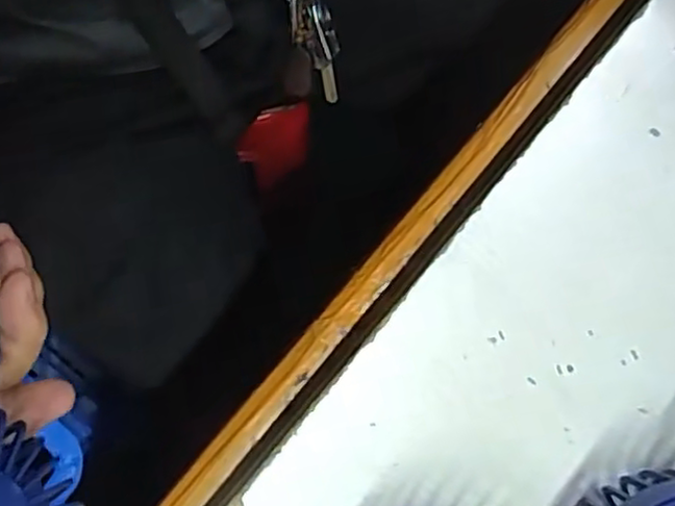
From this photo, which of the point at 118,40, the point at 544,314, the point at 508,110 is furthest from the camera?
the point at 118,40

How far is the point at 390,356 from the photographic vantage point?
312mm

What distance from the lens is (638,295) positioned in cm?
33.1

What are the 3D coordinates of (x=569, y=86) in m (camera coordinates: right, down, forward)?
(0.107, -0.082, 0.342)

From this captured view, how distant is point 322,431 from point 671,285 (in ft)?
0.547

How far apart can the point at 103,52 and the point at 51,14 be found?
42 mm

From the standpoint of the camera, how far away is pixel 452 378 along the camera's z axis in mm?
316

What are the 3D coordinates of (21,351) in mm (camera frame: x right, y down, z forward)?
(-118, 36, 244)

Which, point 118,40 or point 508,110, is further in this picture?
point 118,40

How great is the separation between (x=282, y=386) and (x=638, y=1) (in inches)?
10.14

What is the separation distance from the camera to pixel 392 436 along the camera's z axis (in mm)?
310

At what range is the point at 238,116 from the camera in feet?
1.559

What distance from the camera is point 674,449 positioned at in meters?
0.331

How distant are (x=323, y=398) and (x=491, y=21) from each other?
40.8cm

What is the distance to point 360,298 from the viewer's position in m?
0.335

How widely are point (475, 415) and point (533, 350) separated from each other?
38 mm

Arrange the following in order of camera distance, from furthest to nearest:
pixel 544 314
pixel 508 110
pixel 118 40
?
pixel 118 40 > pixel 508 110 > pixel 544 314

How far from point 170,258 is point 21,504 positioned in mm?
284

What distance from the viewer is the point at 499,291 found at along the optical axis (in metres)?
0.321

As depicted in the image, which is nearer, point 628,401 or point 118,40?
point 628,401

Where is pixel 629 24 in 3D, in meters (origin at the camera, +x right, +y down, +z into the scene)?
(0.138, -0.113, 0.346)

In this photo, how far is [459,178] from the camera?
13.88 inches
